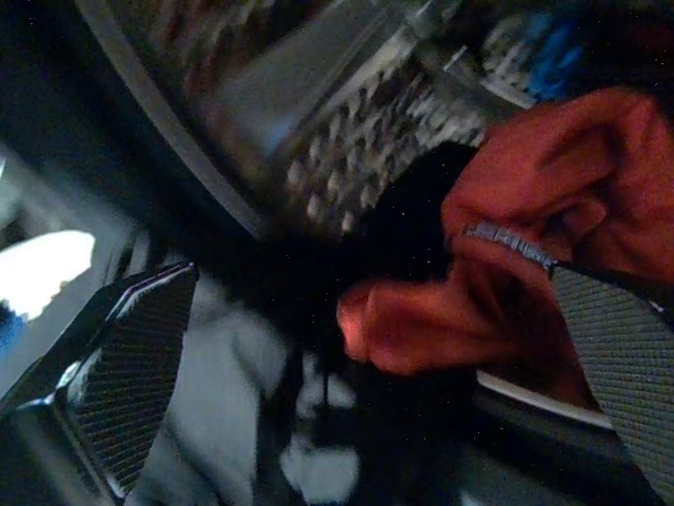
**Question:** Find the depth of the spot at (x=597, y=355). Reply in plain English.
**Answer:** Roughly 3.4 inches.

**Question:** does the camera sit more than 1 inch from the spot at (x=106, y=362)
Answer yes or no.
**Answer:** yes

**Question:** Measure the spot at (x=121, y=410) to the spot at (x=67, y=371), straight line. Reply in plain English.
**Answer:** That's roughly 0.6 inches.

